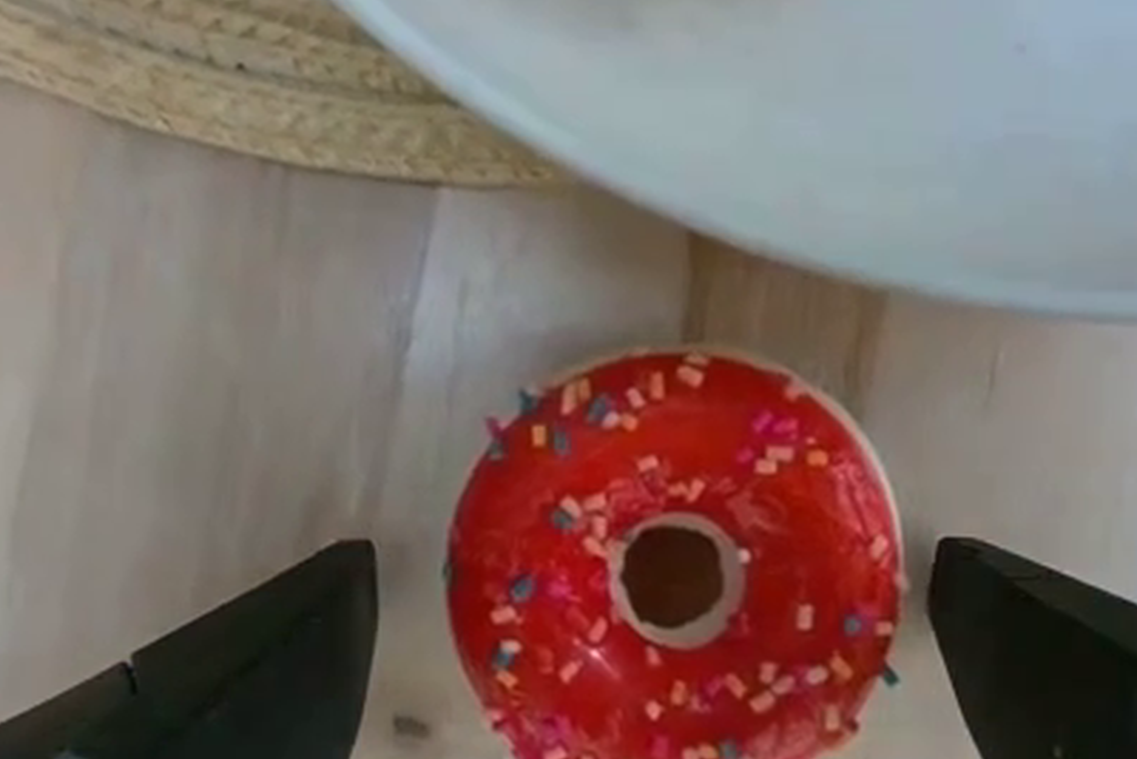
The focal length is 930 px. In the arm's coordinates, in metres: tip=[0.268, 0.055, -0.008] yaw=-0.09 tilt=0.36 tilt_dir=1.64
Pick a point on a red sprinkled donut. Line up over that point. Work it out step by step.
Red sprinkled donut: pixel (675, 581)
Spot straight below the gripper: (680, 595)
Gap right in the image ≈ 0.000 m
Gap up in the image ≈ 0.003 m
Image right, in the arm's axes = (cos(yaw), sin(yaw)) = (cos(-0.09), sin(-0.09)) = (0.996, -0.090)
Image up, in the arm's axes = (-sin(yaw), cos(yaw)) = (0.090, 0.996)
Move = gap right × image right + gap up × image up = 0.000 × (0.996, -0.090) + 0.003 × (0.090, 0.996) = (0.000, 0.003) m
Target = tip + move = (0.268, 0.055) + (0.000, 0.003) = (0.268, 0.058) m
Distance to move = √(0.000² + 0.003²) = 0.003 m
Lined up before moving (within 0.02 m)? 0.003 < 0.02, so yes
